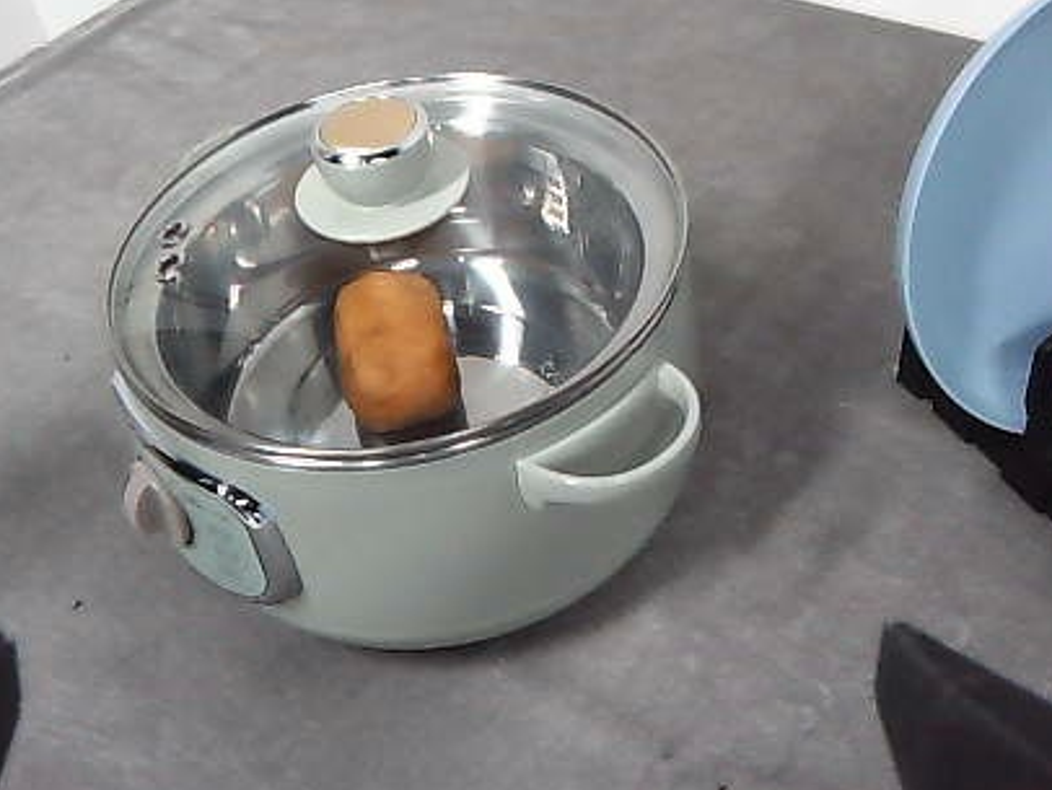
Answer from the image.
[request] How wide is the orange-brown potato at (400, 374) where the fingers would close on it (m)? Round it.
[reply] 0.05 m
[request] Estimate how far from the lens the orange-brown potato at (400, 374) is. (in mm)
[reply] 490 mm
